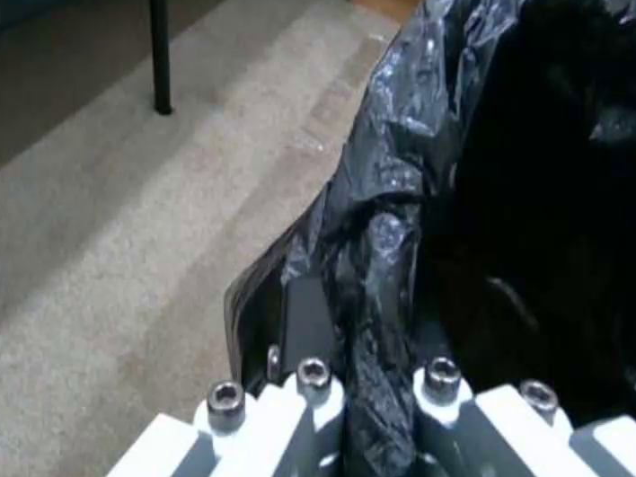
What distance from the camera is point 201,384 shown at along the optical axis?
0.441 m

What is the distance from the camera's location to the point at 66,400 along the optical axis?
40.2 centimetres

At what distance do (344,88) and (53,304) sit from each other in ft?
1.916

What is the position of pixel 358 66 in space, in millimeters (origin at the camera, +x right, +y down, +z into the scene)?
(83, -263, 920)

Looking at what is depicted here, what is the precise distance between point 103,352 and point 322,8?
32.68 inches

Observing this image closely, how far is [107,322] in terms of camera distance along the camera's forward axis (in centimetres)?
46.0

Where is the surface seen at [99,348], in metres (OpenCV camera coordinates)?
(-0.224, 0.085, 0.440)

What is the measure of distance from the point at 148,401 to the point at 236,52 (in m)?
0.582

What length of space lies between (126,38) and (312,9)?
1.410 ft

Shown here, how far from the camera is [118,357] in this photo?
0.439m

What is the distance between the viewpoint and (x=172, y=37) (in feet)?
2.765

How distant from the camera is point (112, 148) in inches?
24.56

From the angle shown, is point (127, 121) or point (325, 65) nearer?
point (127, 121)

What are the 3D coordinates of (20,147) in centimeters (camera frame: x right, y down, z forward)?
(-40.3, -9.2, 58.7)

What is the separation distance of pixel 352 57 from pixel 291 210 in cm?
42.2

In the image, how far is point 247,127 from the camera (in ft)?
2.359

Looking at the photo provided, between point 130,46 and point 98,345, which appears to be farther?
point 130,46

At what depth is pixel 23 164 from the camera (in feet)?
1.865

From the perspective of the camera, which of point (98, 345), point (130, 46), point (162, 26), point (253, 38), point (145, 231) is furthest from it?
point (253, 38)

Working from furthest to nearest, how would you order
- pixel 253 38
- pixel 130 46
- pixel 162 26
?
pixel 253 38
pixel 130 46
pixel 162 26

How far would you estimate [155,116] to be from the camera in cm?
69.0

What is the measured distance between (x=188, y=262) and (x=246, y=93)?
0.325 m

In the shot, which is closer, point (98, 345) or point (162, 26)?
point (98, 345)
